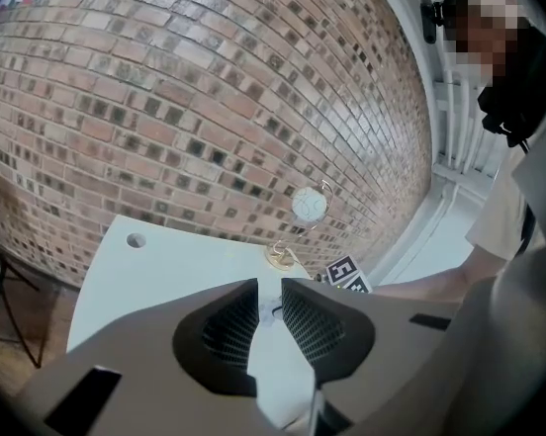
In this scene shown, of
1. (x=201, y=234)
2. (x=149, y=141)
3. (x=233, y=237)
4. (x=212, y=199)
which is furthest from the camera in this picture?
(x=233, y=237)

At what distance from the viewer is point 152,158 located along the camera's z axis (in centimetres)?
35.9

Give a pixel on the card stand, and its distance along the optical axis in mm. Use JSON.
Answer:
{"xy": [280, 258], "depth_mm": 688}

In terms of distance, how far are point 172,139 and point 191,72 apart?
0.206m

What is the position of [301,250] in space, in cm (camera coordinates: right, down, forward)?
(18.7, 21.9, 98.2)

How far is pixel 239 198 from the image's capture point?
57.2 centimetres

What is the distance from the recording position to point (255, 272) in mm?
560

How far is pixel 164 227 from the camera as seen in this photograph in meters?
0.454

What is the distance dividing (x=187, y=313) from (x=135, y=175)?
0.531 meters

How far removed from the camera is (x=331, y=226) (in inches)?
38.76

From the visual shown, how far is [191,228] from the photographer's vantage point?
55.8 centimetres

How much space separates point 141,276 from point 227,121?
0.496m

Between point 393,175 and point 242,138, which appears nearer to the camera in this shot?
point 242,138

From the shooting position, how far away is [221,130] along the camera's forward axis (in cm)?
40.2

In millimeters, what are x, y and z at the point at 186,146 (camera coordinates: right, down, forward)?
(-267, -215, 386)

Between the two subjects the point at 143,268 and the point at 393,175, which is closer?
the point at 143,268

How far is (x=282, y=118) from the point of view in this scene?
45.3 centimetres

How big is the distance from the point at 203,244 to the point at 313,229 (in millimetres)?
631
